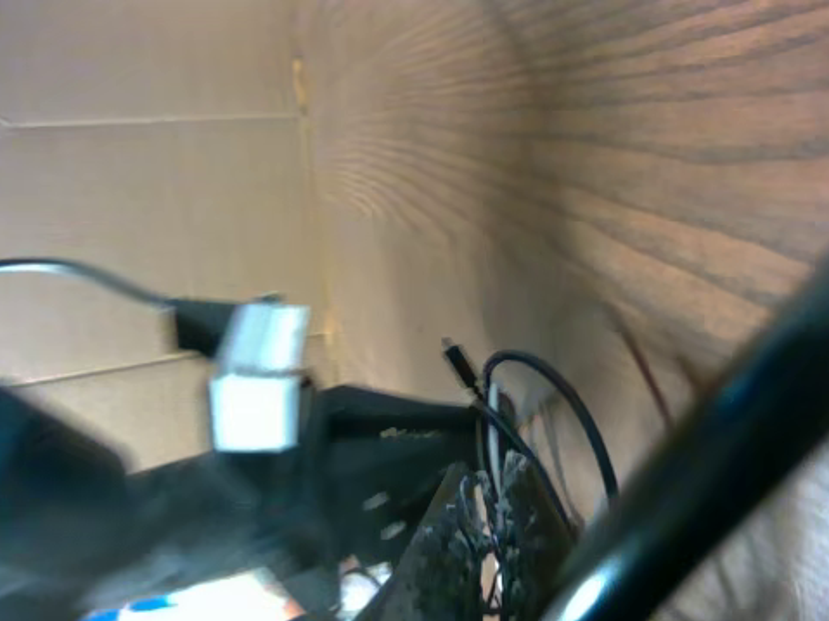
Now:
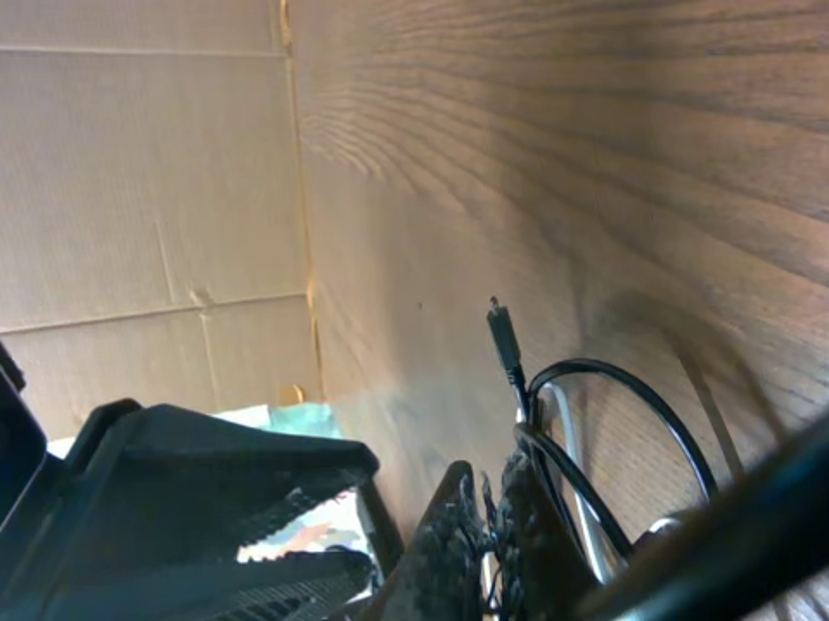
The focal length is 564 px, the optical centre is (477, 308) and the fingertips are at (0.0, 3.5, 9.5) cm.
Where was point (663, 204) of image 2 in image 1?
[583, 220]
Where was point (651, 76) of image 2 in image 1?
[568, 122]
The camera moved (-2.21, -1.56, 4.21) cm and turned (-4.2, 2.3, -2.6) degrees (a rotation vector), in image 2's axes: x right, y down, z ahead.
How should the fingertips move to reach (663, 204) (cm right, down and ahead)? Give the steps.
Same point in image 1: (583, 220)
Lens distortion: small
With the camera's turn undone = (583, 220) rotated by (4.2, -2.3, 2.6) degrees = (566, 182)
Shift in x = 566 - 663 = -97 px
Pixels from centre = 566 - 477 = 89 px
Depth = (focal length * move right - pixels from centre * move ahead) / shift = (564 * (-2.21) - 89 * 4.21) / (-97) = (-1246.44 - 374.69) / (-97) = -1621.13 / (-97) = 16.7 cm
Right of the camera = (x - centre x) * depth / focal length = (663 - 477) * 16.7 / 564 = 5.5 cm
Down from the camera = (y - centre y) * depth / focal length = (204 - 308) * 16.7 / 564 = -3.1 cm
Offset = (right, down, depth) - fingertips = (5.5, -3.1, 16.7) - (0.0, 3.5, 9.5) = (5.5, -6.6, 7.2) cm
Would closing now pinch that exact spot? no
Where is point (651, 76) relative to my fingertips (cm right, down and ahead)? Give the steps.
Same point in image 1: (568, 122)
Lens distortion: small
With the camera's turn undone = (568, 122) rotated by (4.2, -2.3, 2.6) degrees = (557, 80)
Shift in x = 557 - 651 = -94 px
Pixels from centre = 557 - 477 = 80 px
Depth = (focal length * move right - pixels from centre * move ahead) / shift = (564 * (-2.21) - 80 * 4.21) / (-94) = (-1246.44 - 336.8) / (-94) = -1583.24 / (-94) = 16.8 cm
Right of the camera = (x - centre x) * depth / focal length = (651 - 477) * 16.8 / 564 = 5.2 cm
Down from the camera = (y - centre y) * depth / focal length = (76 - 308) * 16.8 / 564 = -6.9 cm
Offset = (right, down, depth) - fingertips = (5.2, -6.9, 16.8) - (0.0, 3.5, 9.5) = (5.2, -10.4, 7.3) cm
Would closing now pinch that exact spot? no
